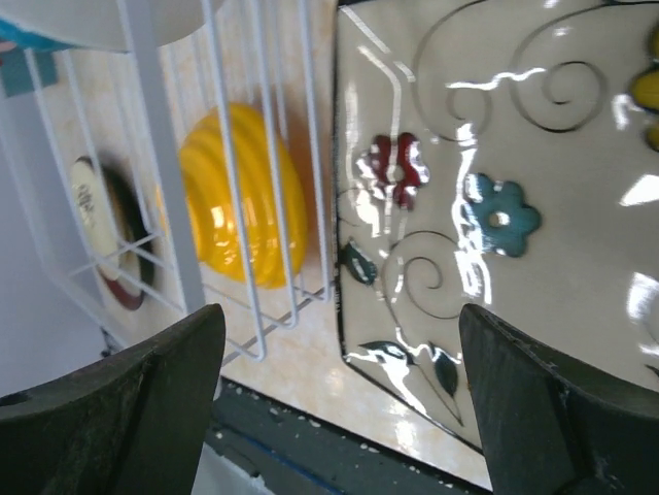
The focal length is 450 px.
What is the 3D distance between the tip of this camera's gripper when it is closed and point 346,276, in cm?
11.5

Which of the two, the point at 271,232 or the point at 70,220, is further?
the point at 70,220

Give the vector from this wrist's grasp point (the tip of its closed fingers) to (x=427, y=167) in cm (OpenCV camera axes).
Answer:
(4.2, -5.9, 5.9)

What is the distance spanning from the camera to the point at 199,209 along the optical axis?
0.850 ft

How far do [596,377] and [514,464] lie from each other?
3.0 centimetres

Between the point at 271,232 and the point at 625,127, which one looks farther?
the point at 271,232

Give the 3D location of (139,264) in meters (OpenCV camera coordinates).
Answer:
(-0.226, 0.020, 0.543)

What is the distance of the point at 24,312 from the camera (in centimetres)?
77.8

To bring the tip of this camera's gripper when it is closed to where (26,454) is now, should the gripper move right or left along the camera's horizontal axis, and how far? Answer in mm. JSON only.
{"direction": "left", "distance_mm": 44}

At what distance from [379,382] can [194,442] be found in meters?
0.168

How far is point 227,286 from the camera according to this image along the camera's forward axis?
1.387 feet

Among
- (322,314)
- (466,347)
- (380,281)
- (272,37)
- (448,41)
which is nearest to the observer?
(466,347)

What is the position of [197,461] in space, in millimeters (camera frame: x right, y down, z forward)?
(-36, 58, 122)

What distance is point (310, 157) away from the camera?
0.928 ft

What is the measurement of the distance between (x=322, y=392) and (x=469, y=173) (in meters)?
0.229

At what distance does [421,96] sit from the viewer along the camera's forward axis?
199 mm

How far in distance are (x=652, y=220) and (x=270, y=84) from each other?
230 millimetres

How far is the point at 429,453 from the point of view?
282mm

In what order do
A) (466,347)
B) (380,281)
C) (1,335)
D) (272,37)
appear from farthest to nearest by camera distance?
1. (1,335)
2. (272,37)
3. (380,281)
4. (466,347)

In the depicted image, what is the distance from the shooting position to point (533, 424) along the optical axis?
0.287 ft

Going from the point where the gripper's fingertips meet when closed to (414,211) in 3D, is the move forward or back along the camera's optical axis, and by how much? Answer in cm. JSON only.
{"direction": "forward", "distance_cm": 7.3}

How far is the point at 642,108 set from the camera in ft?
0.455

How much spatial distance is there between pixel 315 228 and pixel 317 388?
13.9 cm

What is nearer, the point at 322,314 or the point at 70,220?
the point at 322,314

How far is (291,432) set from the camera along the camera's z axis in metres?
0.410

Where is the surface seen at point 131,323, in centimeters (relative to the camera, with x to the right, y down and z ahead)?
(-30.6, 11.7, 70.4)

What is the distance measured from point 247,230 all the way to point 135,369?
0.566ft
